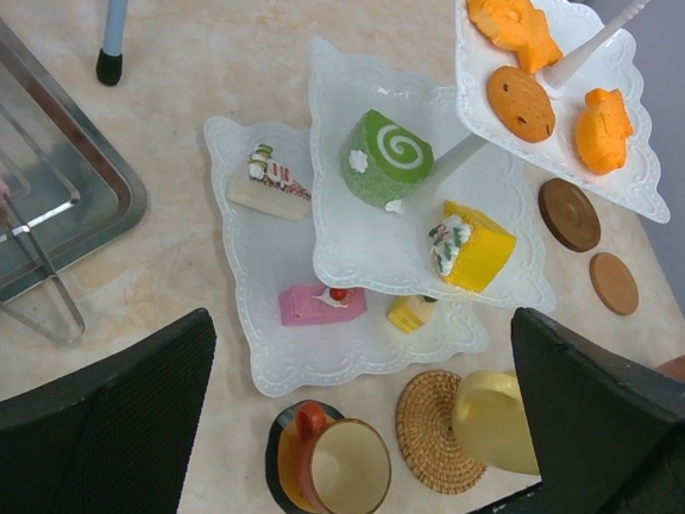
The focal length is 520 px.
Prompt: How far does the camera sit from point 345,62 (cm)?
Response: 37.9 cm

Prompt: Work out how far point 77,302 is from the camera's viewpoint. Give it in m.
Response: 0.363 m

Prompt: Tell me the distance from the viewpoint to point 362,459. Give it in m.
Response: 0.357 m

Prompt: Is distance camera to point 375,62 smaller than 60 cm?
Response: yes

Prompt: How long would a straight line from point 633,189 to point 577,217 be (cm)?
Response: 45.4 cm

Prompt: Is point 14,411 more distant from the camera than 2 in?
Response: yes

